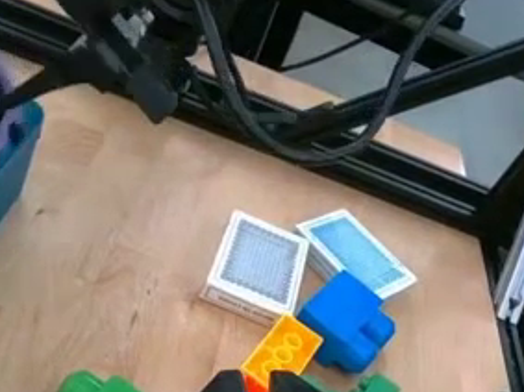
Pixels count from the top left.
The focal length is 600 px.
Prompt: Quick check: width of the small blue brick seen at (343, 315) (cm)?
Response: 5.8 cm

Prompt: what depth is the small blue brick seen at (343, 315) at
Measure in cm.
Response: 42.2 cm

